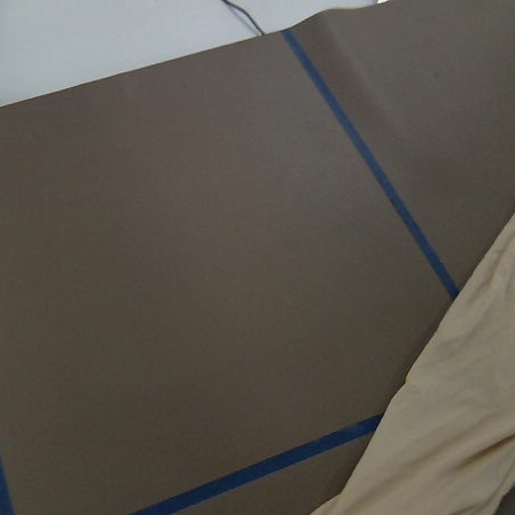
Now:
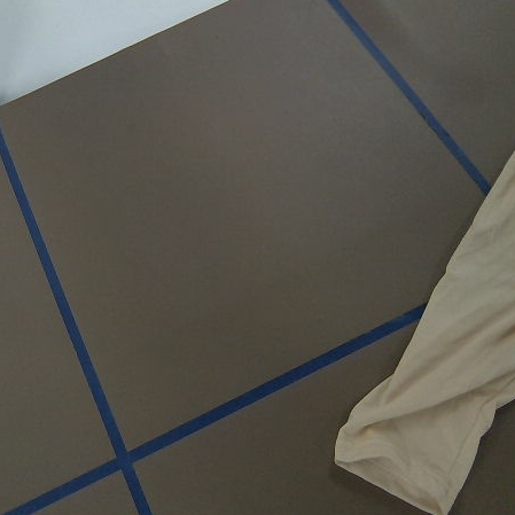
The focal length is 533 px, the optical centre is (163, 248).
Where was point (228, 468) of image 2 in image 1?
out of view
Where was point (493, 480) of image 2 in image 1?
out of view
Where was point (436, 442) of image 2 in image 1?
out of view
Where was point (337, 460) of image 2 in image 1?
out of view
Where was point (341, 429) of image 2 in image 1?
out of view
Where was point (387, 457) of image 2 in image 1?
out of view
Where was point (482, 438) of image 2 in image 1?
out of view
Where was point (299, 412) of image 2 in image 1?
out of view
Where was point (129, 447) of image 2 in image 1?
out of view
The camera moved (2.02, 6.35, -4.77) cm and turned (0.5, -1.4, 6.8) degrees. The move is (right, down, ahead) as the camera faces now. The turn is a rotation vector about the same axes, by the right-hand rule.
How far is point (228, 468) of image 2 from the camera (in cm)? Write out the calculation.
In image 1: out of view, so can't triangulate
Depth by eye ≈ 43.8 cm
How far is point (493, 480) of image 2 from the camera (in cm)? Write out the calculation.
In image 1: out of view, so can't triangulate
Depth by eye ≈ 41.0 cm
